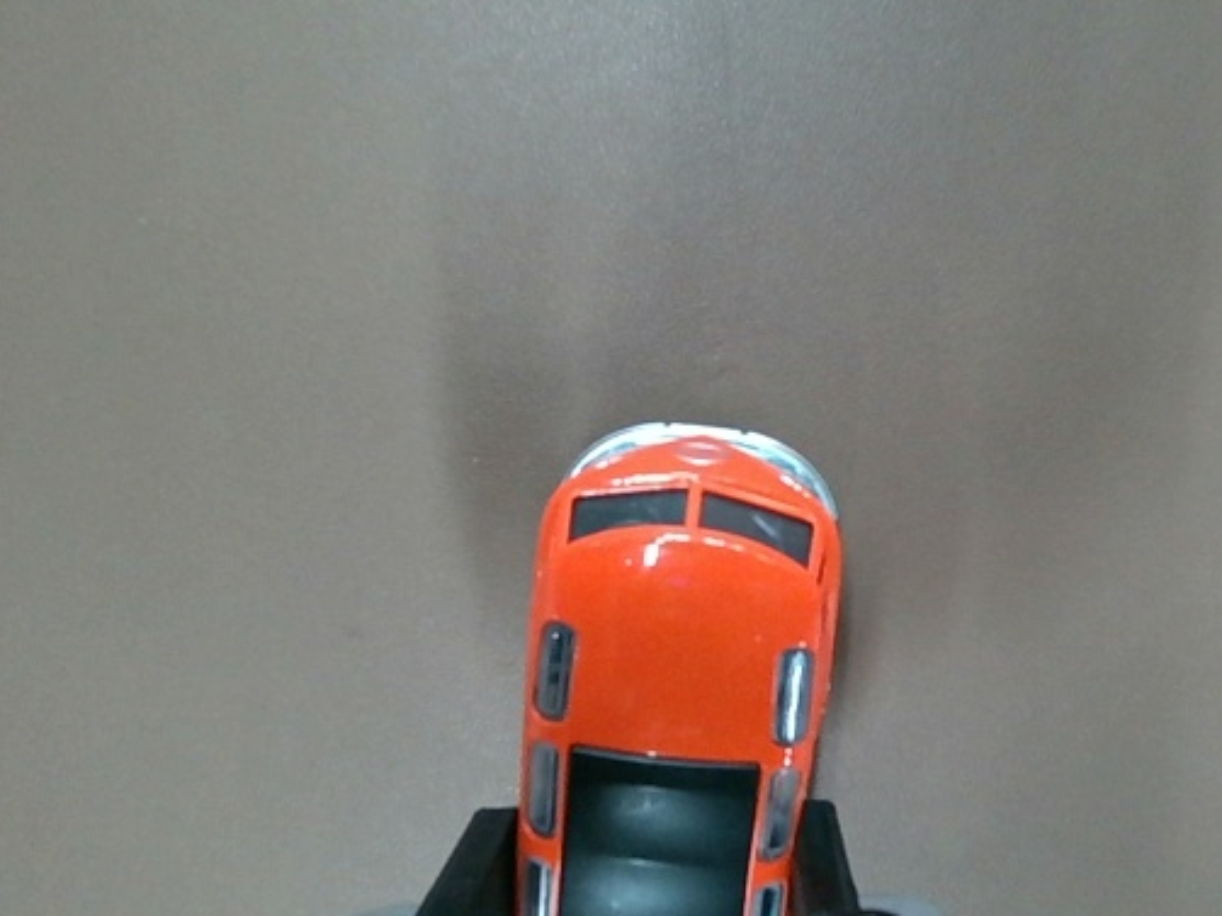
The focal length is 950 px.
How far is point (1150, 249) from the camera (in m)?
0.171
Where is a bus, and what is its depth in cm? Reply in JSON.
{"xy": [688, 560], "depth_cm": 13.2}
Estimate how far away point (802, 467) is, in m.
0.176
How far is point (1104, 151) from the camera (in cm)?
16.9
